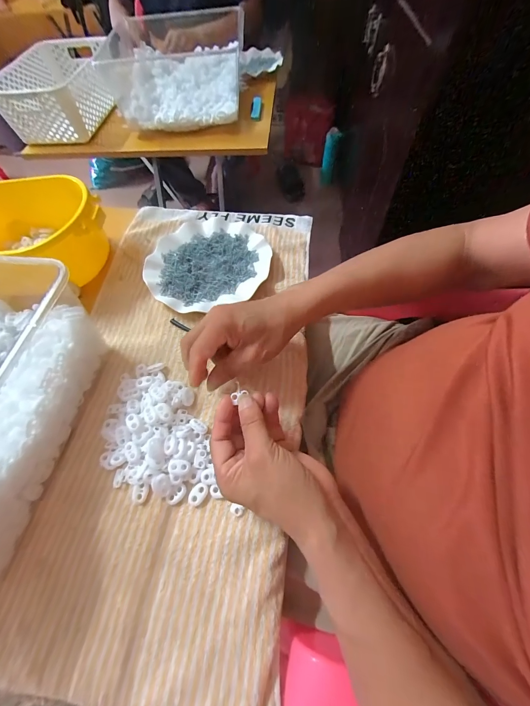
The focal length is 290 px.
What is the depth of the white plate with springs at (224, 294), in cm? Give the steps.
Endpoints: (143, 265), (270, 265)
Actual span ≈ 19.4 cm
Span in the image = 270 - 143 = 127 px
Distance from the camera = focal length * actual span / span in the image = 290 * 19.4 / 127 = 44.3 cm
